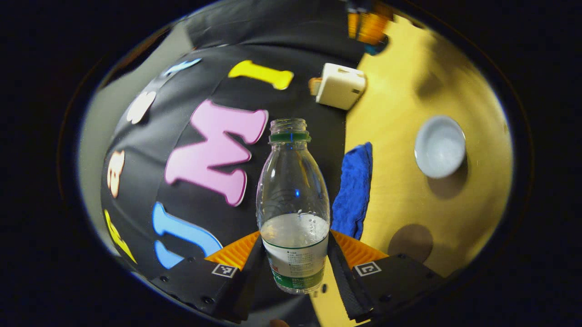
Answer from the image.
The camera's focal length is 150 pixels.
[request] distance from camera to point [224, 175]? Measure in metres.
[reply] around 0.391 m
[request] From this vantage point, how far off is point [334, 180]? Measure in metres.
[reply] around 0.486 m
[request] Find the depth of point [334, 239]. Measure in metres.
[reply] around 0.109 m
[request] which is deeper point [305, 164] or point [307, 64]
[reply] point [307, 64]
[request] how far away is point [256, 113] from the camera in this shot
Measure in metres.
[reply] around 0.466 m
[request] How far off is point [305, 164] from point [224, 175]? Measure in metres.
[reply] around 0.363 m
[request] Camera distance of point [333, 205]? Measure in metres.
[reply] around 0.426 m
